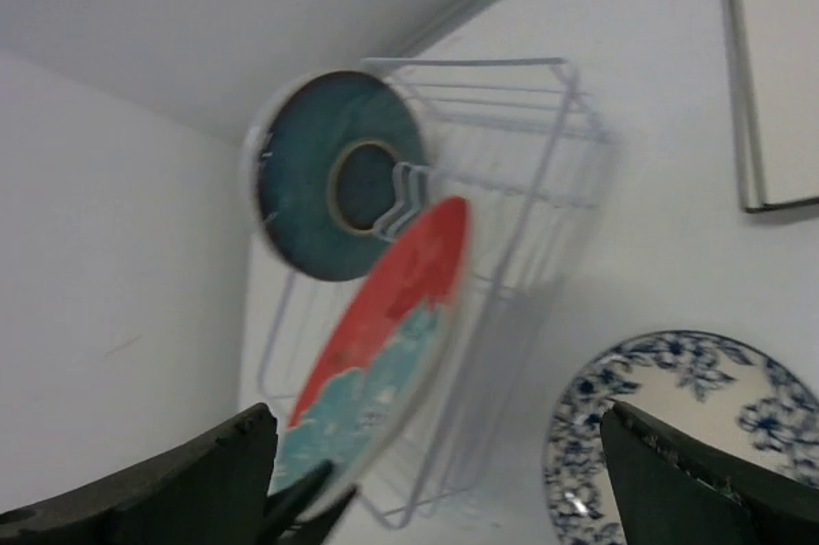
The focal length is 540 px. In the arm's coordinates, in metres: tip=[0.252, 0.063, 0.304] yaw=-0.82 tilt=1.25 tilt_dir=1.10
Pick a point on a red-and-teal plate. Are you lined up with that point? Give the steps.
Red-and-teal plate: at (381, 355)
Where the gripper would land if lowered vertically: (770, 442)
Gap right in the image ≈ -0.148 m
Gap up in the image ≈ 0.054 m
Image right, in the arm's axes = (cos(yaw), sin(yaw)) = (cos(-0.82), sin(-0.82)) = (0.682, -0.731)
Image up, in the arm's axes = (-sin(yaw), cos(yaw)) = (0.731, 0.682)
Move = gap right * image right + gap up * image up = -0.148 * (0.682, -0.731) + 0.054 * (0.731, 0.682) = (-0.061, 0.145) m
New position = tip + move = (0.252, 0.063) + (-0.061, 0.145) = (0.191, 0.208) m
Distance to move = sqrt((-0.061)^2 + 0.145^2) = 0.157 m
Lined up (within 0.02 m)? 0.157 >= 0.02, so no
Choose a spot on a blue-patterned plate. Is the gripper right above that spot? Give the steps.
Blue-patterned plate: at (714, 386)
Where the gripper would land if lowered vertically: (770, 442)
Gap right in the image ≈ -0.030 m
Gap up in the image ≈ 0.040 m
Image right, in the arm's axes = (cos(yaw), sin(yaw)) = (cos(-0.82), sin(-0.82)) = (0.682, -0.731)
Image up, in the arm's axes = (-sin(yaw), cos(yaw)) = (0.731, 0.682)
Move = gap right * image right + gap up * image up = -0.030 * (0.682, -0.731) + 0.040 * (0.731, 0.682) = (0.009, 0.049) m
New position = tip + move = (0.252, 0.063) + (0.009, 0.049) = (0.261, 0.112) m
Distance to move = sqrt(0.009^2 + 0.049^2) = 0.050 m
Lined up (within 0.02 m)? 0.050 >= 0.02, so no
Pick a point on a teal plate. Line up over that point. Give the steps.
Teal plate: at (326, 145)
Where the gripper would land if lowered vertically: (770, 442)
Gap right in the image ≈ -0.279 m
Gap up in the image ≈ 0.277 m
Image right, in the arm's axes = (cos(yaw), sin(yaw)) = (cos(-0.82), sin(-0.82)) = (0.682, -0.731)
Image up, in the arm's axes = (-sin(yaw), cos(yaw)) = (0.731, 0.682)
Move = gap right * image right + gap up * image up = -0.279 * (0.682, -0.731) + 0.277 * (0.731, 0.682) = (0.012, 0.393) m
New position = tip + move = (0.252, 0.063) + (0.012, 0.393) = (0.264, 0.456) m
Distance to move = sqrt(0.012^2 + 0.393^2) = 0.393 m
Already lined up (within 0.02 m)? 0.393 >= 0.02, so no
